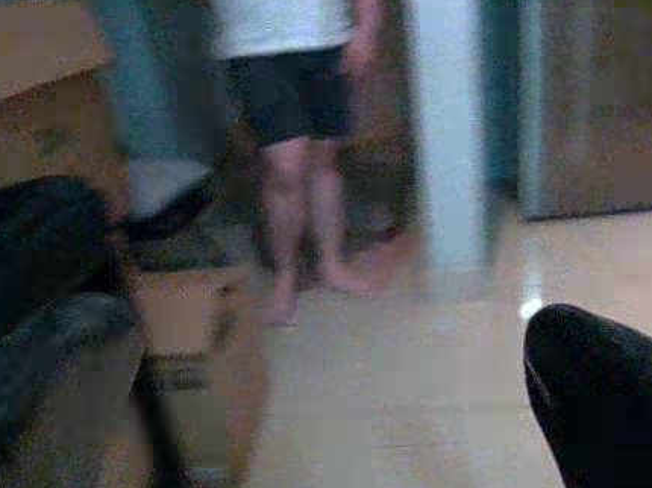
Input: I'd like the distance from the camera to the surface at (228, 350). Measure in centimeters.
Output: 105.3
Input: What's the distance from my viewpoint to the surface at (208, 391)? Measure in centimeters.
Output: 99.5
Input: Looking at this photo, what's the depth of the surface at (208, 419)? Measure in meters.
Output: 1.017
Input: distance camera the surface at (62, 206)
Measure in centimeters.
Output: 82.0
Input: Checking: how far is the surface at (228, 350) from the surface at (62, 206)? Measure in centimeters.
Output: 38.1
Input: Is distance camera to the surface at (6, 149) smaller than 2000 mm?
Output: yes
